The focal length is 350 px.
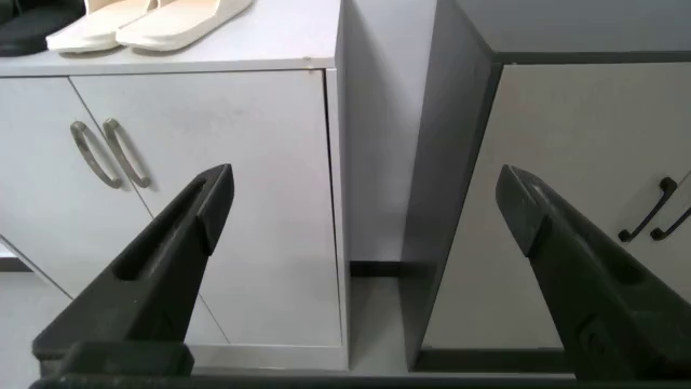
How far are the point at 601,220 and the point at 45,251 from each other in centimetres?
95.2

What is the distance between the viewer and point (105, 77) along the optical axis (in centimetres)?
39.1

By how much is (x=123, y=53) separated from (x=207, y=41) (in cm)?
9.2

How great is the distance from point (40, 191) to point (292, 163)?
1.244ft

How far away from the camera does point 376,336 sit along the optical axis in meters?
1.022

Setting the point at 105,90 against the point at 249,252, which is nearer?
the point at 105,90

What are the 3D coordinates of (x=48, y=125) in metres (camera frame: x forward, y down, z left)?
(0.433, -0.084, 0.367)

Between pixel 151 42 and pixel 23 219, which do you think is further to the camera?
pixel 23 219

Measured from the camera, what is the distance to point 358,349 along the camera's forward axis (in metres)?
0.995

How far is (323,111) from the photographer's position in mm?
425

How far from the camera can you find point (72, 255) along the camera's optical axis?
622 mm

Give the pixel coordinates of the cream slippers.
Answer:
(151, 22)

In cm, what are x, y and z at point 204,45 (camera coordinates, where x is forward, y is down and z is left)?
(40.7, -17.2, 16.2)

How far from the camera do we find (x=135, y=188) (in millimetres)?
508

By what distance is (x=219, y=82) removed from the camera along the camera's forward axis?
1.307ft

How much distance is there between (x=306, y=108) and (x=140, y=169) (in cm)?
25.1

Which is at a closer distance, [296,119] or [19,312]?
[296,119]

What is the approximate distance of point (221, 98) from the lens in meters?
0.411

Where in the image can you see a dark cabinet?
(529, 119)
